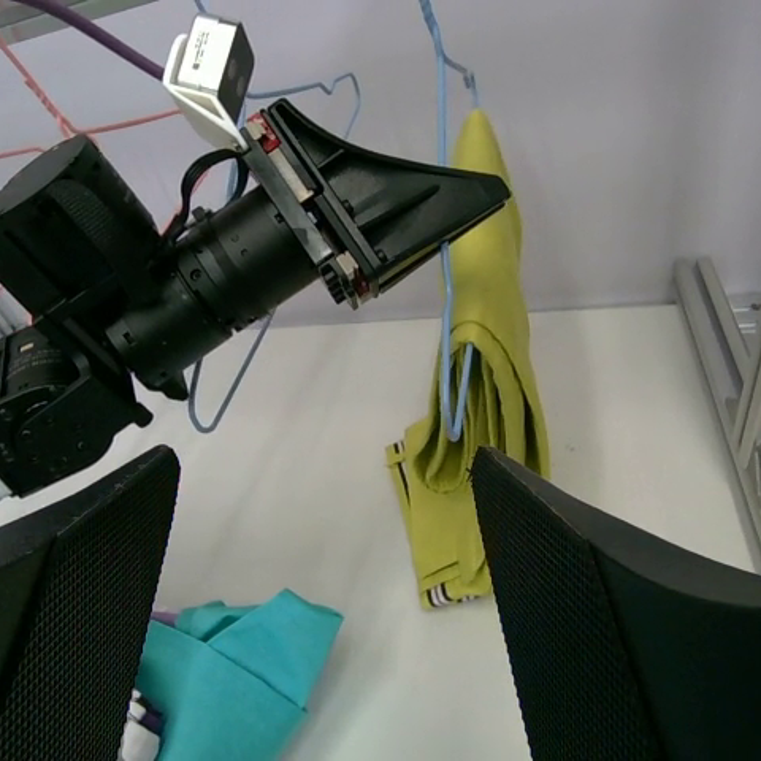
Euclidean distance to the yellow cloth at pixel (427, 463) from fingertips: 373 millimeters
